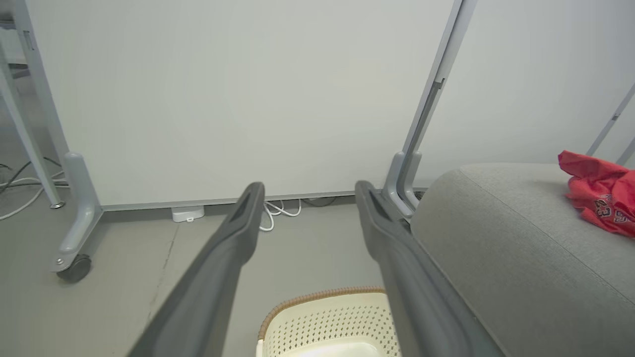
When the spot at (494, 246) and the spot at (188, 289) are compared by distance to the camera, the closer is the spot at (188, 289).
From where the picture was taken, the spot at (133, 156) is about 60.8 centimetres away.
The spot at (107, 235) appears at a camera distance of 65.9 centimetres.
